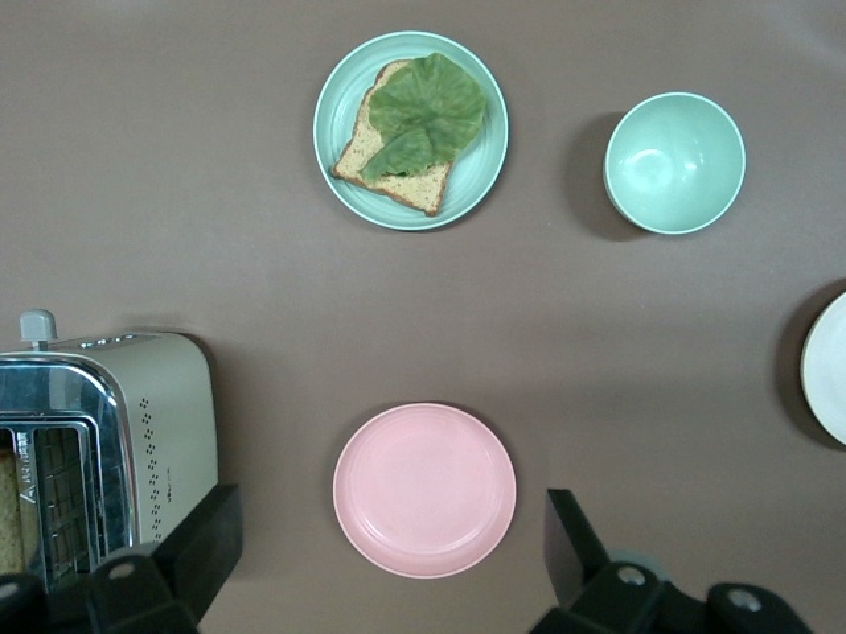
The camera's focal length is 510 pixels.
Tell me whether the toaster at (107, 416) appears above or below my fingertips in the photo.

In the photo, the toaster at (107, 416) is above the fingertips.

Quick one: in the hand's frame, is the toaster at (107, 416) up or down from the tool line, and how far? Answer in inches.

In gripper coordinates, the vertical correction needed to align with the toaster at (107, 416) is 1.2 in down.

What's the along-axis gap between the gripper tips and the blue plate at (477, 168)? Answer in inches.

About 15.2 in, forward only.

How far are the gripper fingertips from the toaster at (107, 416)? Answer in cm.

Estimated at 32.7 cm.

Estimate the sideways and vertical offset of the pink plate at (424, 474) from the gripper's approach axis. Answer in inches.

The gripper should go 0.3 in right and 5.6 in down.

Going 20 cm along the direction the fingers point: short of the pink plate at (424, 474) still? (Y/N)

Y

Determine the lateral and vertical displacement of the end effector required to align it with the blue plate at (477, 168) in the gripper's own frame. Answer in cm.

The alignment correction needed for the blue plate at (477, 168) in the end effector's frame is 6.2 cm right and 19.0 cm up.

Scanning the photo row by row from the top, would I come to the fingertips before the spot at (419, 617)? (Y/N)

Y.

